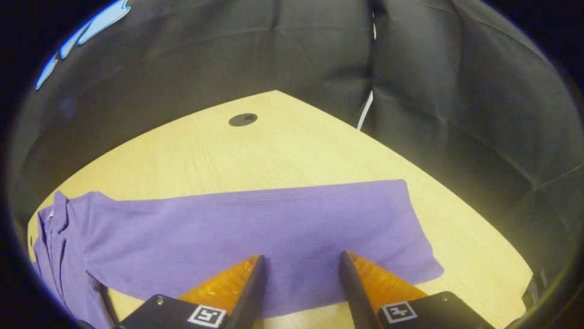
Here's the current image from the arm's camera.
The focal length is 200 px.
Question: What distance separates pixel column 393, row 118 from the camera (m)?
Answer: ~0.508m

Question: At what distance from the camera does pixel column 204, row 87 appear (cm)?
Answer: ~41.1cm

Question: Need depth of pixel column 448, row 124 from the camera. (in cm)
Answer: ~38.4cm

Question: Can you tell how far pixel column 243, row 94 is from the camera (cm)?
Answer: ~47.5cm

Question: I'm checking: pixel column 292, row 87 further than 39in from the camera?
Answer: no

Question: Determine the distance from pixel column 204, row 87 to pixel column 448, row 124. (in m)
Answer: ~0.597m

